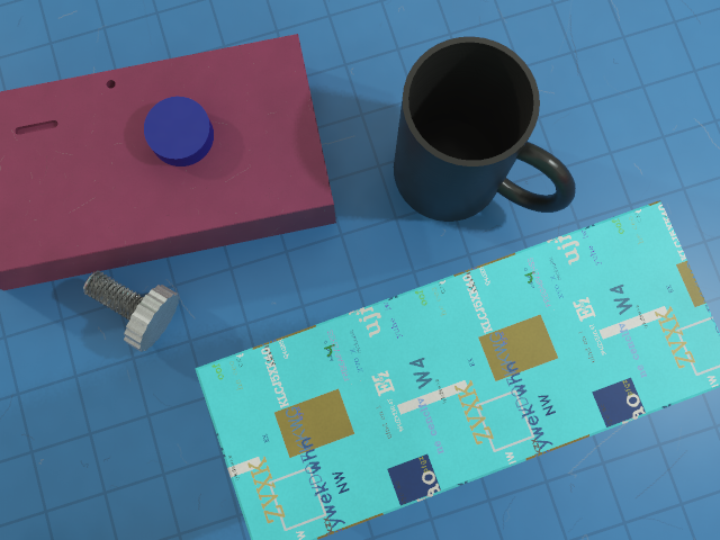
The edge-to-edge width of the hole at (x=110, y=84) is 0.5 cm.
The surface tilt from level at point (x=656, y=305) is 0°.
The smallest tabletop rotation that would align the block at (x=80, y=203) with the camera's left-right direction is 12°.
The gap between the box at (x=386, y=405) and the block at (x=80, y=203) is 8.2 cm.
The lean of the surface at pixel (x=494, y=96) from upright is 0°.
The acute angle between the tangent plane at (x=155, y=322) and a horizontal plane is 89°.
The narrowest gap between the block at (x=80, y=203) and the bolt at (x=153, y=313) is 0.4 cm.
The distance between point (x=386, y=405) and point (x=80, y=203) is 26.5 cm.
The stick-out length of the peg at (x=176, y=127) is 1.4 cm.
